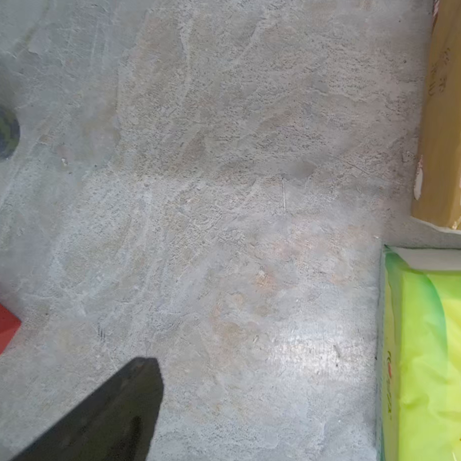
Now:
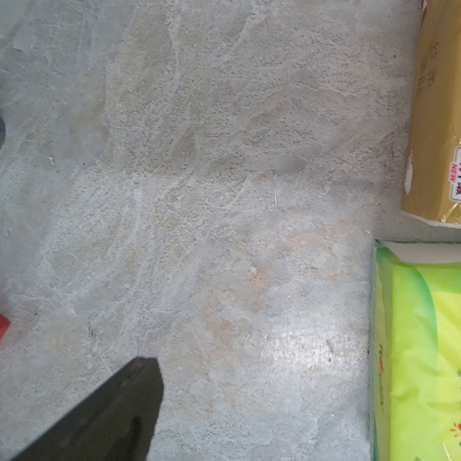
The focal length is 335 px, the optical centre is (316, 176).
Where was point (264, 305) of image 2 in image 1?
[272, 308]
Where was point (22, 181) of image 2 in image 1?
[35, 182]
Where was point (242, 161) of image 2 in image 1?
[252, 165]
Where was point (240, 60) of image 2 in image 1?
[251, 64]
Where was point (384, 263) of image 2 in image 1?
[393, 269]
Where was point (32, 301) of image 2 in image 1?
[43, 301]
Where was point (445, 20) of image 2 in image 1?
[457, 26]
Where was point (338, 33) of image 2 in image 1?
[348, 38]
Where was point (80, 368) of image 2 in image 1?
[89, 369]
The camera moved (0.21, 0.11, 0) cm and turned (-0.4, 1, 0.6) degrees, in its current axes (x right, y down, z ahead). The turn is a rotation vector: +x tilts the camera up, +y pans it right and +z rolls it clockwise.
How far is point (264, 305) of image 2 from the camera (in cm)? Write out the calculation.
Same point in image 1: (272, 308)
Lens distortion: small, but non-square pixels can throw off triangulation
Estimated depth ~ 22.6 cm
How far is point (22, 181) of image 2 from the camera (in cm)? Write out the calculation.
Same point in image 1: (35, 182)
Lens distortion: small
With the camera's turn undone = (35, 182) rotated by (0.4, -1, -0.6) degrees = (25, 183)
Disparity in x = 25 - 22 = 3 px, too small to triangulate
Estimated depth ~ 22.8 cm
